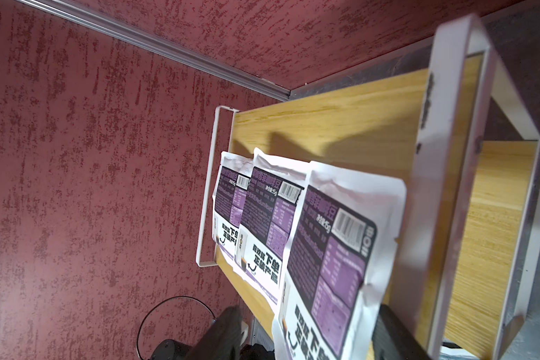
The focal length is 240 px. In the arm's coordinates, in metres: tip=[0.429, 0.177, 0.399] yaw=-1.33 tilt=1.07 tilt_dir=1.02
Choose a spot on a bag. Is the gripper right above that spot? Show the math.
Bag: pixel (275, 192)
Where the gripper would land: (332, 313)
Offset right in the image: about -0.086 m
Offset up in the image: about 0.065 m
Image right, in the arm's axes = (cos(yaw), sin(yaw)) = (cos(-1.33), sin(-1.33)) = (0.238, -0.971)
Image up, in the arm's axes = (-sin(yaw), cos(yaw)) = (0.971, 0.238)
Move = offset right * image right + offset up * image up = -0.086 * (0.238, -0.971) + 0.065 * (0.971, 0.238) = (0.043, 0.099) m
Target = tip + move = (0.429, 0.177) + (0.043, 0.099) = (0.472, 0.276) m
Distance to move = sqrt(0.043^2 + 0.099^2) = 0.108 m
Lined up (within 0.02 m)? 0.108 >= 0.02, so no
